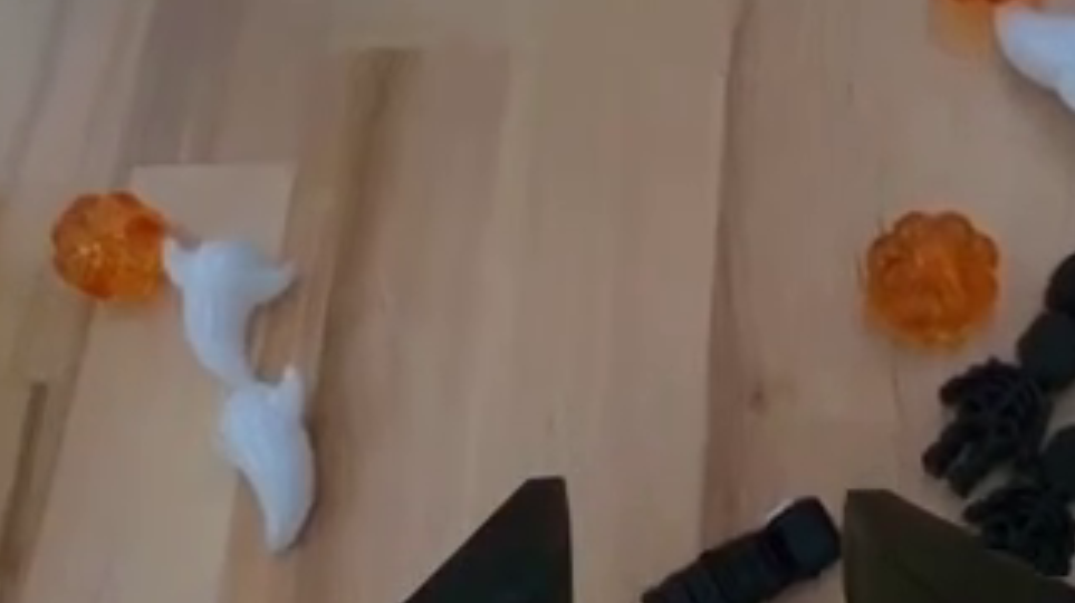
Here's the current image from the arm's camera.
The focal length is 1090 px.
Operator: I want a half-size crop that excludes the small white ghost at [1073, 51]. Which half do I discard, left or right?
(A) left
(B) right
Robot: B
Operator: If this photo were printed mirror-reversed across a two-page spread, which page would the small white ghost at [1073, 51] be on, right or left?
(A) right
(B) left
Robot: B
